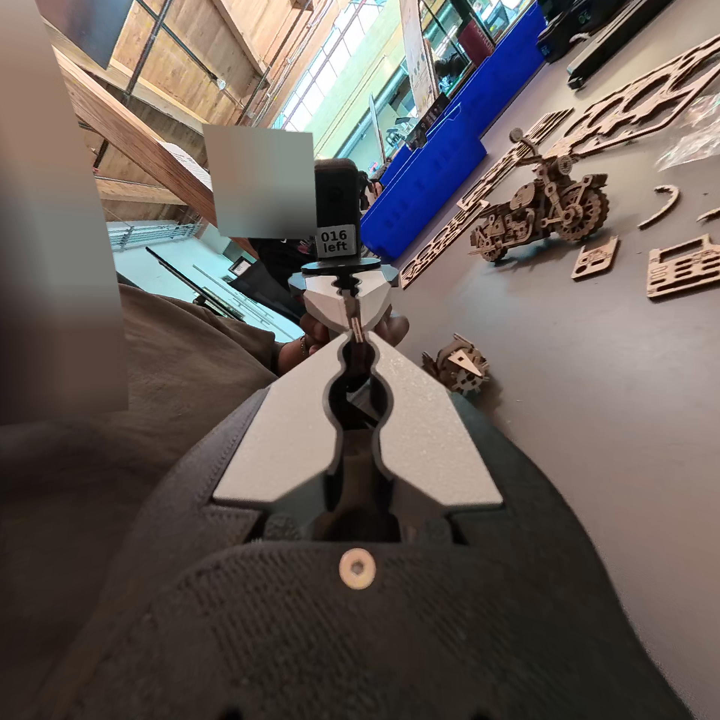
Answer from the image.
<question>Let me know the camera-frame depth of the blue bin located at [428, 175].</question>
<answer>59.4 centimeters.</answer>
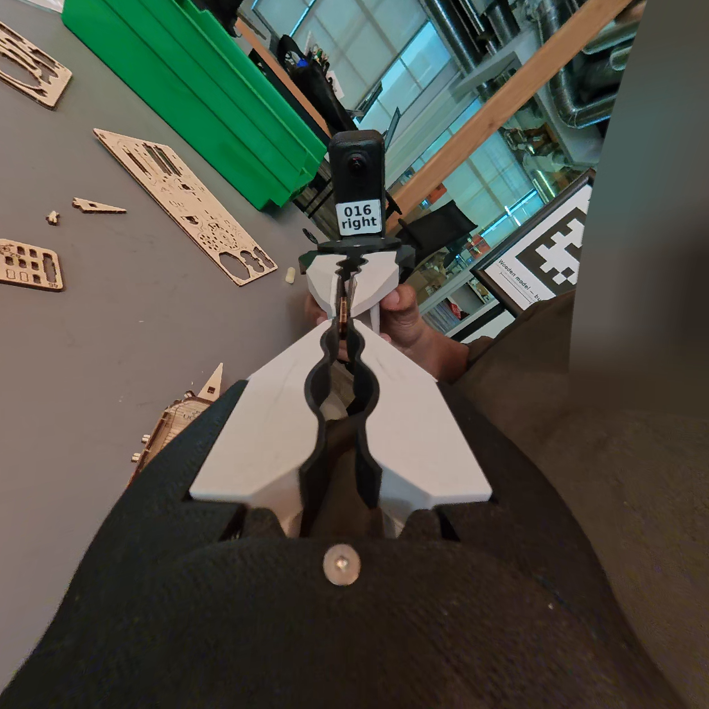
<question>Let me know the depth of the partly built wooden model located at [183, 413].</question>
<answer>14.6 centimeters.</answer>
